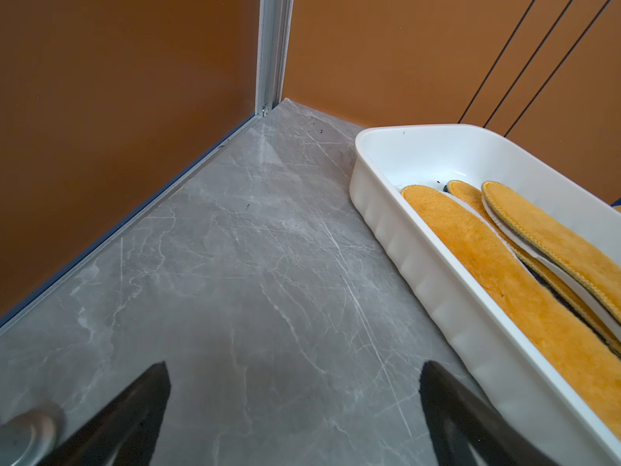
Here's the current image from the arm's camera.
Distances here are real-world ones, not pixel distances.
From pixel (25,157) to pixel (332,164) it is 0.30 m.
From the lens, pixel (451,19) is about 0.37 m away.
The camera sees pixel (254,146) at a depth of 0.36 m.
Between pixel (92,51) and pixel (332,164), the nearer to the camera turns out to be pixel (92,51).
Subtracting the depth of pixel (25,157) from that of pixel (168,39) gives 0.08 m.
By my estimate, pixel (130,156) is 0.24 m from the camera.
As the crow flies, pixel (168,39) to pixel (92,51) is 0.08 m.
